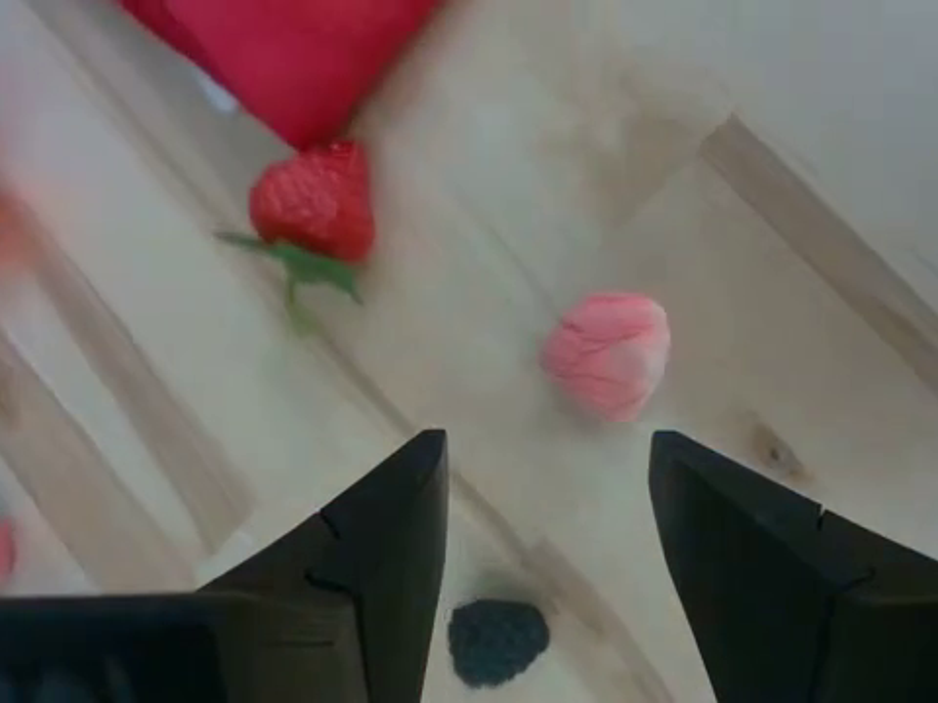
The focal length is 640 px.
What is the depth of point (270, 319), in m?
0.197
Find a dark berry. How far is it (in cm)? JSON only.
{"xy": [497, 641], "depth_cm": 16.8}
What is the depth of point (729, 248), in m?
0.153
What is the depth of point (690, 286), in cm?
15.7
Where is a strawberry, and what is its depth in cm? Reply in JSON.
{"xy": [317, 200], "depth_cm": 15.8}
